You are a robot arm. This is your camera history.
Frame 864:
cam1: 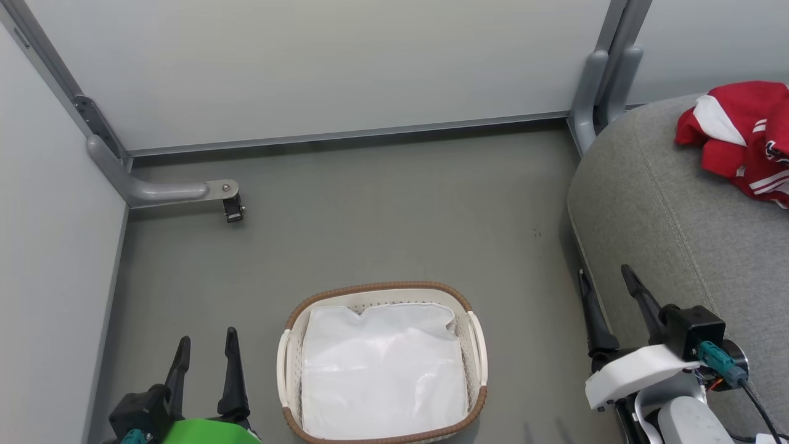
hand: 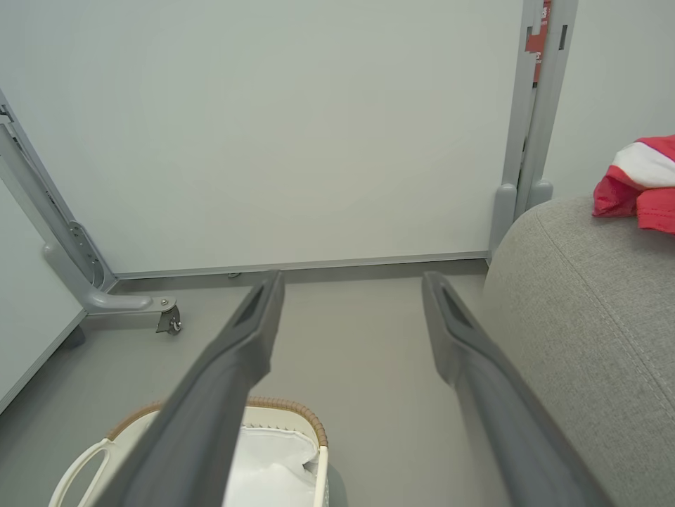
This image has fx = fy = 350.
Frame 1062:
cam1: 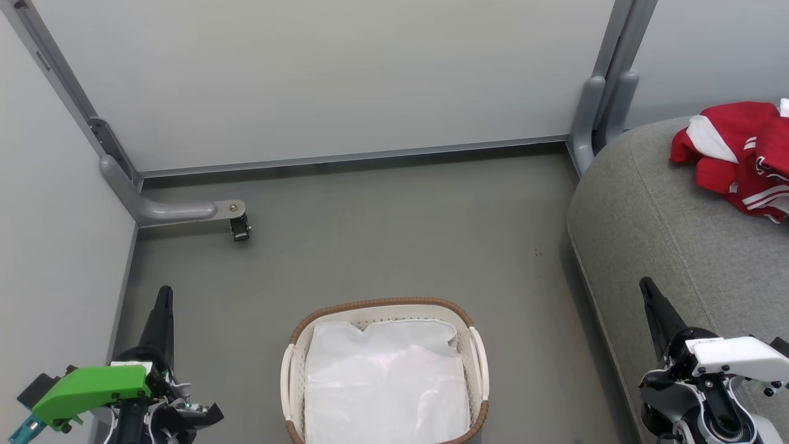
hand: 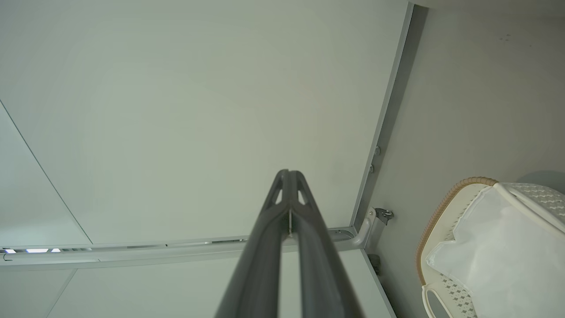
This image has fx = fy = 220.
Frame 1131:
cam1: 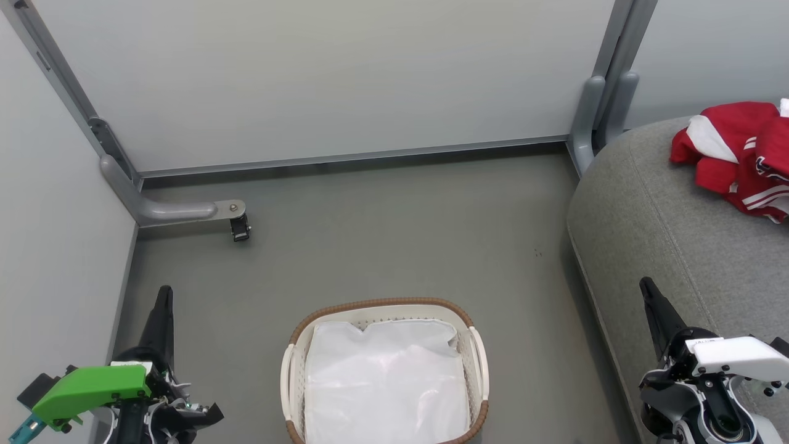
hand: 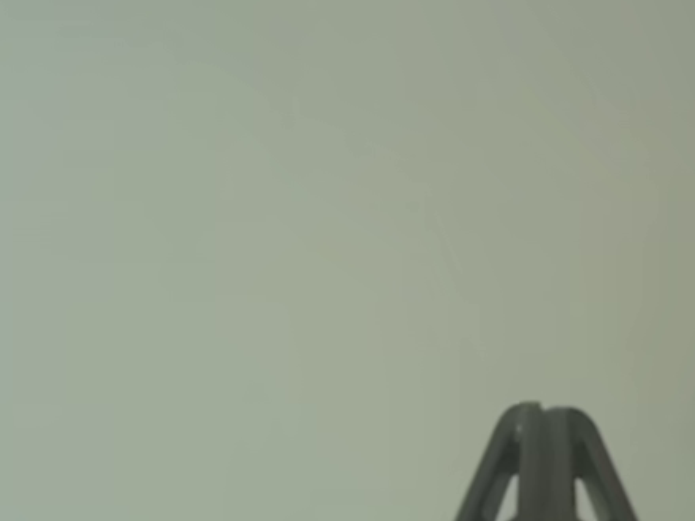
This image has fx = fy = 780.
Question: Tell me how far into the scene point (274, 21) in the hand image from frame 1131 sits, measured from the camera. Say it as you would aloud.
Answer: Six hundred sixty-eight millimetres

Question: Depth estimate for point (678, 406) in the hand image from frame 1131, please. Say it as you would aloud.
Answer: Seven hundred sixty-nine millimetres

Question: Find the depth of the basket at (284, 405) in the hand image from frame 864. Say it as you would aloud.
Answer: Four hundred forty millimetres

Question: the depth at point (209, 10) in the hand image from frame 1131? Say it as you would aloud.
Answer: Six hundred seventy millimetres

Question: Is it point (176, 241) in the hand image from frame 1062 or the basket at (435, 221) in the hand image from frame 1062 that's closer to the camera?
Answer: The basket at (435, 221) in the hand image from frame 1062

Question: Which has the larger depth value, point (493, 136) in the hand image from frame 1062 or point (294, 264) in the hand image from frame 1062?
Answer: Point (294, 264) in the hand image from frame 1062

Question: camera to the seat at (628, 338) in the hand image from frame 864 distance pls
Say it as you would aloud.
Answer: Two hundred fifty-one millimetres

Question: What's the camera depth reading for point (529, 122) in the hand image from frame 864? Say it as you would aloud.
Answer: Six hundred fifteen millimetres

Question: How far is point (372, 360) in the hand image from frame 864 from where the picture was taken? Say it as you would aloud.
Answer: Six hundred fifty-nine millimetres

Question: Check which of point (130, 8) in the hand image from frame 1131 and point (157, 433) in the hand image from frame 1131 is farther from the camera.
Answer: Point (157, 433) in the hand image from frame 1131

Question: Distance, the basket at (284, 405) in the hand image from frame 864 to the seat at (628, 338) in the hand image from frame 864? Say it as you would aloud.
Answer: Three hundred sixty-six millimetres

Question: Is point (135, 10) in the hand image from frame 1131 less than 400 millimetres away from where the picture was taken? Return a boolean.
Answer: False

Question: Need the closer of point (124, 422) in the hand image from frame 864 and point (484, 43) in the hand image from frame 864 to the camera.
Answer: Point (124, 422) in the hand image from frame 864

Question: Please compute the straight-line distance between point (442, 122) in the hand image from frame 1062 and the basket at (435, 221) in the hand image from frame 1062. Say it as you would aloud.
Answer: Two hundred ninety-three millimetres

